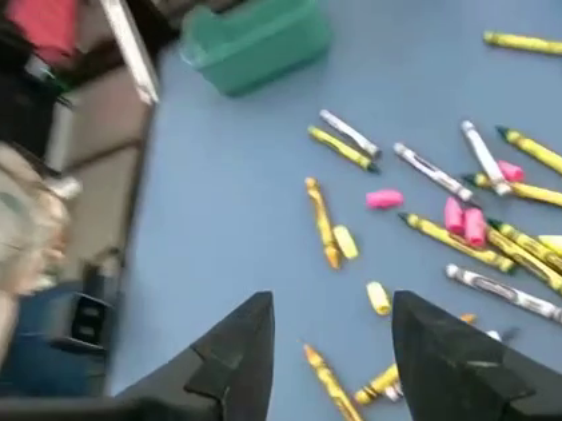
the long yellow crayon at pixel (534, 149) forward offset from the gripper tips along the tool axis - 21.2cm
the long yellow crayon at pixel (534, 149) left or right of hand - right
